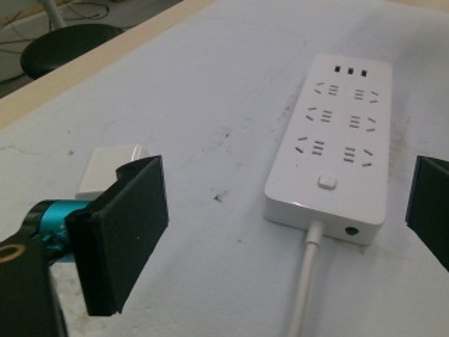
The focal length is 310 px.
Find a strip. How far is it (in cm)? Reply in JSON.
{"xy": [337, 134], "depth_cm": 26.1}
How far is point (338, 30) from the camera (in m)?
0.46
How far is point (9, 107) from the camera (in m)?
0.36
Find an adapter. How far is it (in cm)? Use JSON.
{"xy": [105, 169], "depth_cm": 26.2}
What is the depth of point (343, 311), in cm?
19.4
